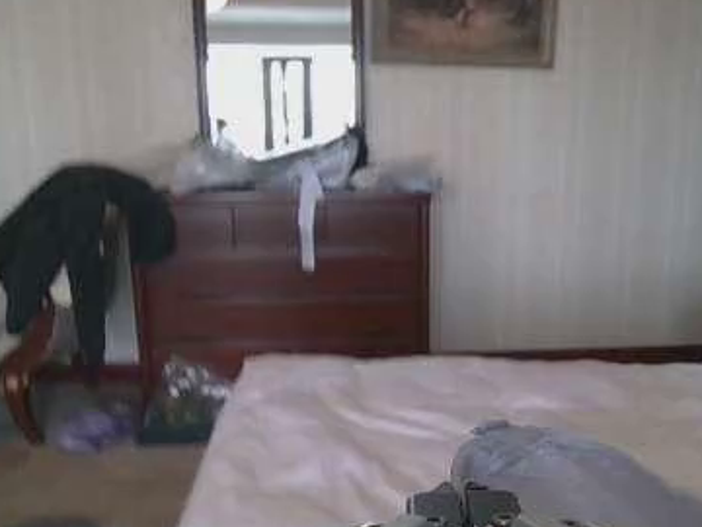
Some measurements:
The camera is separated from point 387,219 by 305 cm.
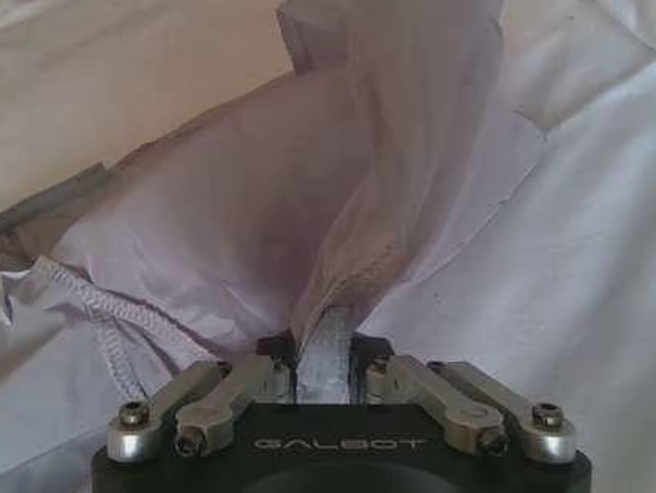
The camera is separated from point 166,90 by 53 cm.
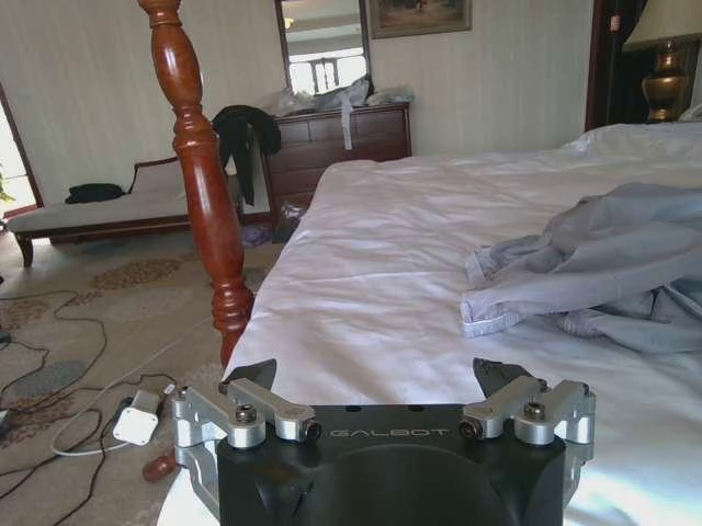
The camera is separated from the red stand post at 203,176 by 85 cm.
